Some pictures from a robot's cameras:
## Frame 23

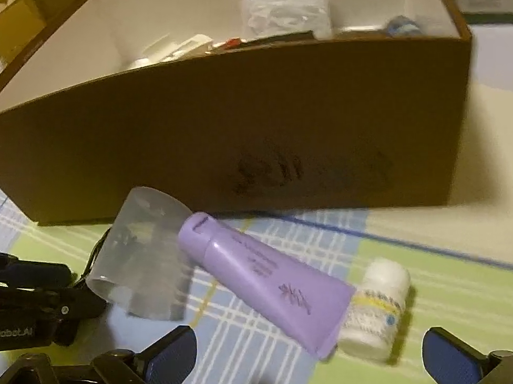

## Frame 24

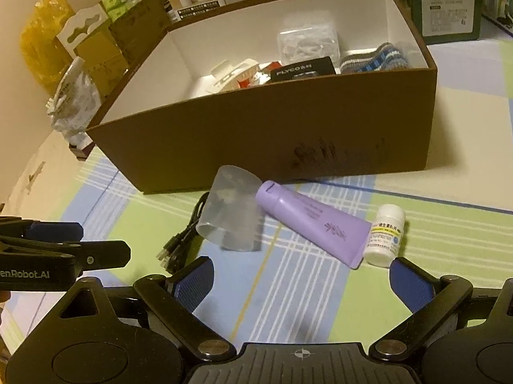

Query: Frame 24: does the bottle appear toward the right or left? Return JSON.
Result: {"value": "right"}
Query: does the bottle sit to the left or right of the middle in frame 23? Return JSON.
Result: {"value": "right"}
